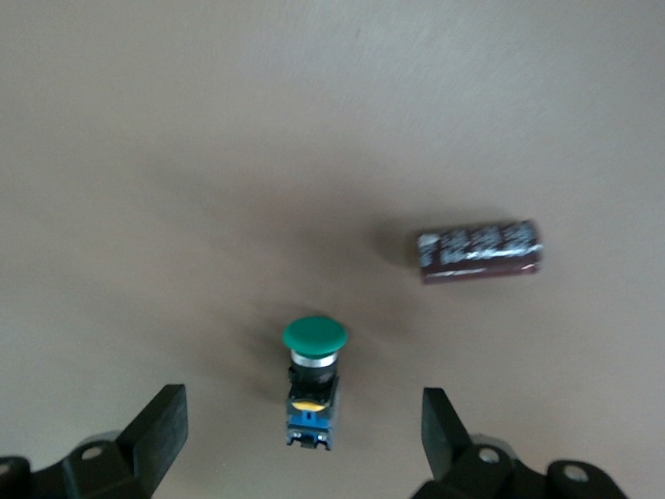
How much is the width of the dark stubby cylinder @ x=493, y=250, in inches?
1.1
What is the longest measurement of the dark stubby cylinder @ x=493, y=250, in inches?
2.4
